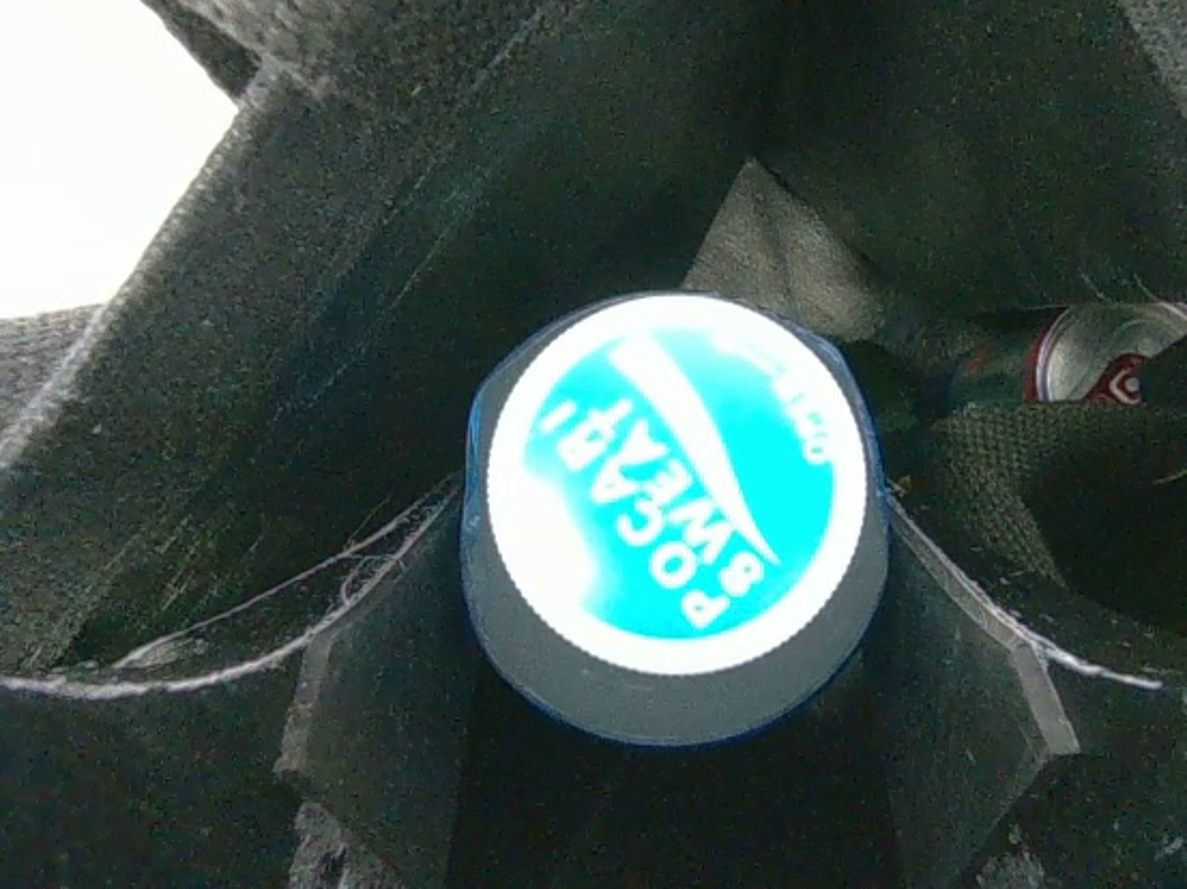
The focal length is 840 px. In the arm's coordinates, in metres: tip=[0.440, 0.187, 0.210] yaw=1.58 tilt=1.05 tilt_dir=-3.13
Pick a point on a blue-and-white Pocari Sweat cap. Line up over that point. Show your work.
Blue-and-white Pocari Sweat cap: pixel (670, 482)
Spot straight below the gripper: (672, 492)
Error right in the picture ≈ 0.000 m
Error up in the picture ≈ -0.001 m
Picture right, in the arm's axes = (cos(yaw), sin(yaw)) = (cos(1.58), sin(1.58)) = (-0.009, 1.000)
Picture up, in the arm's axes = (-sin(yaw), cos(yaw)) = (-1.000, -0.009)
Move = error right × picture right + error up × picture up = 0.000 × (-0.009, 1.000) + (-0.001) × (-1.000, -0.009) = (0.001, 0.000) m
New position = tip + move = (0.440, 0.187) + (0.001, 0.000) = (0.441, 0.187) m
Distance to move = √(0.001² + 0.000²) = 0.001 m
Lined up to begin with (within 0.02 m)? 0.001 < 0.02, so yes
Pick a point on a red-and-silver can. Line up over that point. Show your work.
Red-and-silver can: pixel (1106, 357)
Spot straight below the gripper: (672, 492)
Error right in the picture ≈ 0.109 m
Error up in the picture ≈ 0.036 m
Picture right, in the arm's axes = (cos(yaw), sin(yaw)) = (cos(1.58), sin(1.58)) = (-0.009, 1.000)
Picture up, in the arm's axes = (-sin(yaw), cos(yaw)) = (-1.000, -0.009)
Move = error right × picture right + error up × picture up = 0.109 × (-0.009, 1.000) + 0.036 × (-1.000, -0.009) = (-0.037, 0.109) m
New position = tip + move = (0.440, 0.187) + (-0.037, 0.109) = (0.403, 0.296) m
Distance to move = √((-0.037)² + 0.109²) = 0.115 m
Lined up to begin with (within 0.02 m)? 0.115 ≥ 0.02, so no
